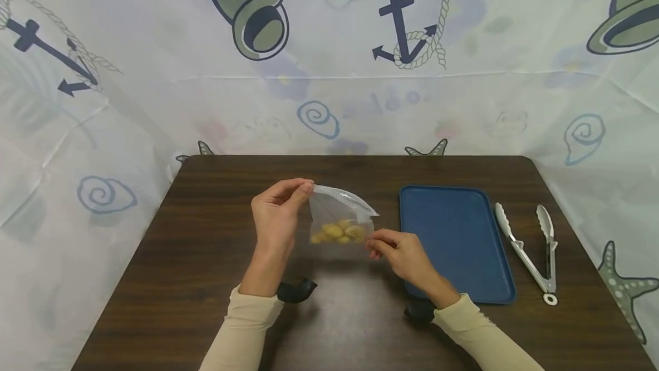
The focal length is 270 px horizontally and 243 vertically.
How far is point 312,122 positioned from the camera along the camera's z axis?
68.9cm

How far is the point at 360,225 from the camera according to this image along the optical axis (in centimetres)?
45.6

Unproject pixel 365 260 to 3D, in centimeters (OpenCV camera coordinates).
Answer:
(7.9, 18.3, 58.1)

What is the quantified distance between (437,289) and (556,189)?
508mm

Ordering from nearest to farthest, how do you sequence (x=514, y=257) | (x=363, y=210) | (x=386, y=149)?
(x=363, y=210), (x=514, y=257), (x=386, y=149)

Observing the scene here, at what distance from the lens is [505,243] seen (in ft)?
1.868

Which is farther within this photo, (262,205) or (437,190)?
(437,190)

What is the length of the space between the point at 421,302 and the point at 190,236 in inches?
20.41

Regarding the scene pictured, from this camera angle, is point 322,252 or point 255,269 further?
point 322,252

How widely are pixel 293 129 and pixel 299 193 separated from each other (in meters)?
0.373

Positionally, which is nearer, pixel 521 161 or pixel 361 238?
pixel 361 238

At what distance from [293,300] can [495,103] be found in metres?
0.651

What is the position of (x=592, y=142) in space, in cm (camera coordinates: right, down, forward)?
(57.7, -10.4, 55.4)

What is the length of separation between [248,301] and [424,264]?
0.272 meters

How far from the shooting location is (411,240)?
0.442m

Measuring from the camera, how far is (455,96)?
0.612 m

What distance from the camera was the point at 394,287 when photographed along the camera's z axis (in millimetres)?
536

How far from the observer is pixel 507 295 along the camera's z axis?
50.5 cm

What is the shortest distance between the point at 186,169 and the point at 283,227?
570mm

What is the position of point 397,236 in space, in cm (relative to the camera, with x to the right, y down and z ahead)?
(11.7, 9.7, 45.1)

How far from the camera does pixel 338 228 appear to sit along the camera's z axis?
46.1 cm

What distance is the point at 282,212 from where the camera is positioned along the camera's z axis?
37.5 cm

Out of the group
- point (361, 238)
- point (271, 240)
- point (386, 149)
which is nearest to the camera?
point (271, 240)
